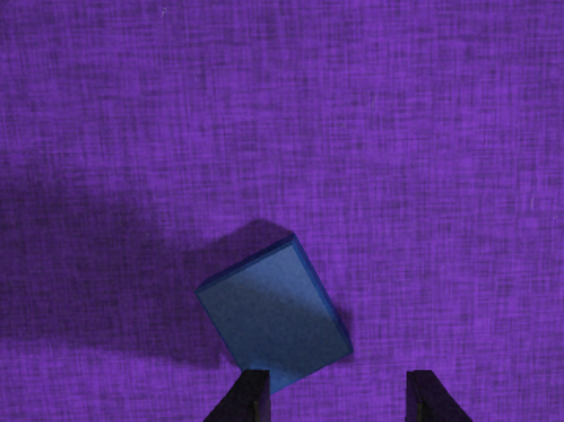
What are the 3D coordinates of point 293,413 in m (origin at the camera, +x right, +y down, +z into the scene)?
(0.005, 0.085, 0.188)

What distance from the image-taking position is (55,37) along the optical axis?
18.2 centimetres

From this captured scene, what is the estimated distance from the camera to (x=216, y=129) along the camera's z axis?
18.1 centimetres

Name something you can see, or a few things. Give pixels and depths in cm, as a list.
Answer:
- block (276,314): 16.2 cm

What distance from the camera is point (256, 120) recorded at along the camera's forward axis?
0.590ft

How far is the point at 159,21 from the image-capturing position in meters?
0.179

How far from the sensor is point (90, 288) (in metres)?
0.189

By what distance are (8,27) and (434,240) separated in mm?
175

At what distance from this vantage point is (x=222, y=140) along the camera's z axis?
0.594 feet

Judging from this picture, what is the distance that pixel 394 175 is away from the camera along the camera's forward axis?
17.8 centimetres

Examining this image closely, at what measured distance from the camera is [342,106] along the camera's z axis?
178 millimetres

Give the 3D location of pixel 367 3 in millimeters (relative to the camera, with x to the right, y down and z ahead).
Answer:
(32, -75, 174)
